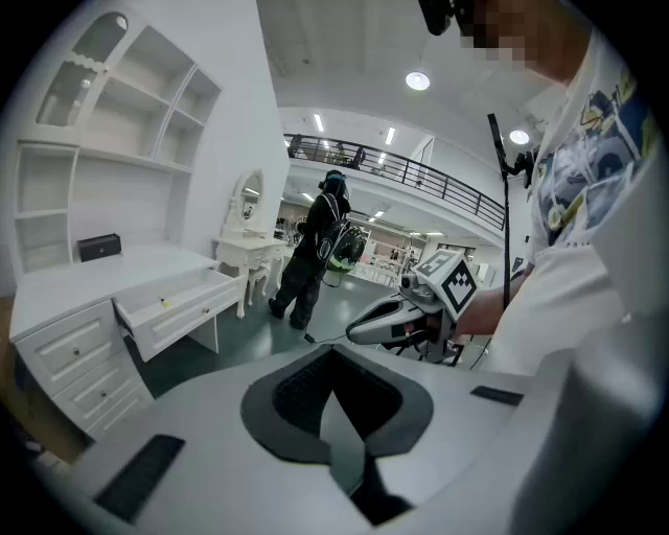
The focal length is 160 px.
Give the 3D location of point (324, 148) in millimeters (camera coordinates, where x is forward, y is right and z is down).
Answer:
(3934, -239, -3451)

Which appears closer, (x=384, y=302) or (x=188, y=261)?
(x=384, y=302)

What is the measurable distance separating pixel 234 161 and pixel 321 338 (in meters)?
2.171

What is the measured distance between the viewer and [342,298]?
333.7 centimetres

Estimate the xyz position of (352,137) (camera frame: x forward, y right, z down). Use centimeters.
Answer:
(412.6, 63.1, -412.4)

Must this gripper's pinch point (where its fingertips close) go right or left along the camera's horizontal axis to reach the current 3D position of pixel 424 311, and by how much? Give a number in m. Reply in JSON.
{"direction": "right", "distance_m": 0.116}

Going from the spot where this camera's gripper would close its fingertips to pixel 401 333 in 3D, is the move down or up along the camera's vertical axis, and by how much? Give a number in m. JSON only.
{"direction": "down", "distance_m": 0.036}

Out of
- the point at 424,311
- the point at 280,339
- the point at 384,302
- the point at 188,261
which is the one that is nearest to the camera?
the point at 424,311

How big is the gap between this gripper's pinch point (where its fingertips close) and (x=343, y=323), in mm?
2415

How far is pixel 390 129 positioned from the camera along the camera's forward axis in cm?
385.7

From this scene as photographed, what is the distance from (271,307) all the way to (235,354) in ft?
2.571

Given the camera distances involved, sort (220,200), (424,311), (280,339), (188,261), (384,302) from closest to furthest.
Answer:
(424,311) → (384,302) → (188,261) → (220,200) → (280,339)

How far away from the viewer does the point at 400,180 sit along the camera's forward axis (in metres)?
3.984

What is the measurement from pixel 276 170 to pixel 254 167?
1.993 ft

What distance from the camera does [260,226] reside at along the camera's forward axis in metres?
2.067

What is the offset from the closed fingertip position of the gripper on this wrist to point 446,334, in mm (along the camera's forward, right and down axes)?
(71, 150, 40)

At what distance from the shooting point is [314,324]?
2126 millimetres

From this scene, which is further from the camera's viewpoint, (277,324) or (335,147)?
(335,147)

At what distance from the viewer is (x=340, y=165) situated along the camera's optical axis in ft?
13.211

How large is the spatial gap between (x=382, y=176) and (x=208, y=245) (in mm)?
4371

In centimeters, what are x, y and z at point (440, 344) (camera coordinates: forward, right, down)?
(19.0, 15.7, 11.2)

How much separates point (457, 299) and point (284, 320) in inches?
78.19

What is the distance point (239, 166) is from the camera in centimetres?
130.0

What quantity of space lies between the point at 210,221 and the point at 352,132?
506.4 cm

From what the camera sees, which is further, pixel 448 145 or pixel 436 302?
pixel 448 145

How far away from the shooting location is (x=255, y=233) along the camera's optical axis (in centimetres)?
184.8

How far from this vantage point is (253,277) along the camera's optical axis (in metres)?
1.600
